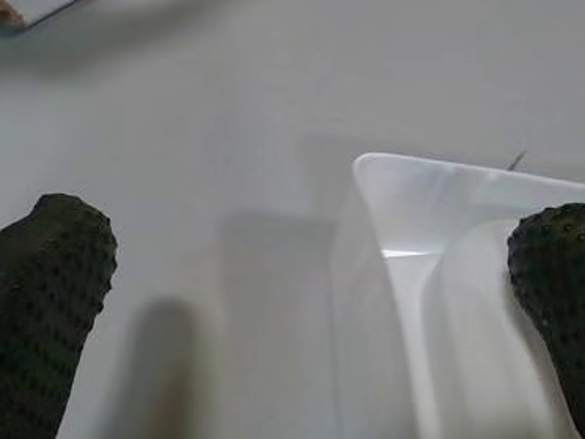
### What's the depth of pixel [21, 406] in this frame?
69 mm, roughly.

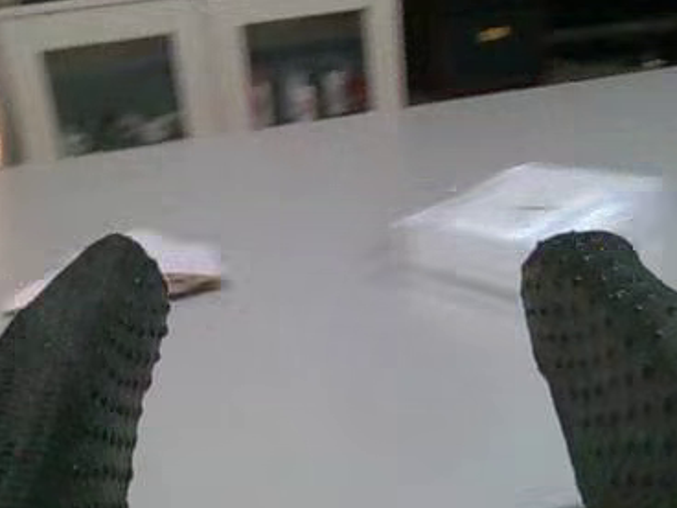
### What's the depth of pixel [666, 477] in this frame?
72 mm, roughly.

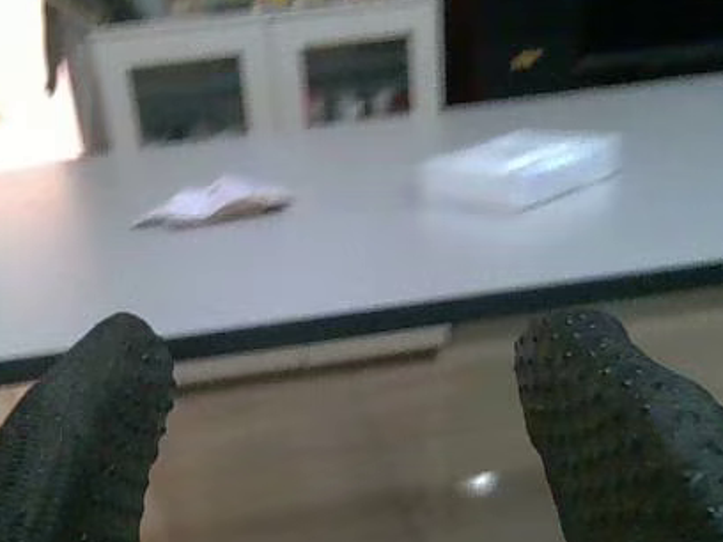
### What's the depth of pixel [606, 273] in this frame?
442 mm, roughly.

